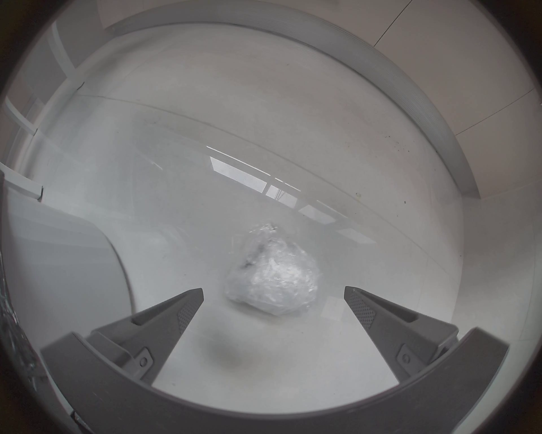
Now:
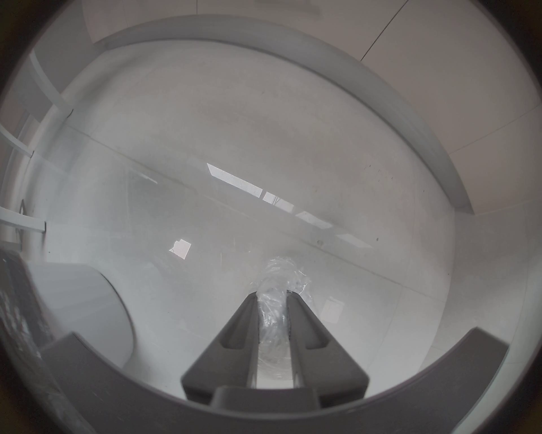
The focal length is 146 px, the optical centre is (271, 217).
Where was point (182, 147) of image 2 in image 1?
[214, 95]
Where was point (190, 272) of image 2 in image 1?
[220, 217]
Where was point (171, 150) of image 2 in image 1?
[201, 98]
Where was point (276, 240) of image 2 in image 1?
[318, 186]
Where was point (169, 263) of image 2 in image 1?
[193, 206]
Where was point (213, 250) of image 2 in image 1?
[250, 191]
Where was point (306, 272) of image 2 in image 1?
[348, 224]
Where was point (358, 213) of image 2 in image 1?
[386, 174]
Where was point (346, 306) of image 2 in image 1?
[385, 268]
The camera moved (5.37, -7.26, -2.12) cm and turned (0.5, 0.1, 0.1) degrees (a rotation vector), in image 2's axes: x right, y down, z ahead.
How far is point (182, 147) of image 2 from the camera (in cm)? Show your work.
In image 1: (214, 95)
Lens distortion: too large to triangulate
Depth ≈ 19.8 cm
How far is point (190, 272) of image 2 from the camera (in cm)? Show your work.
In image 1: (220, 217)
Lens distortion: too large to triangulate
Depth ≈ 17.5 cm
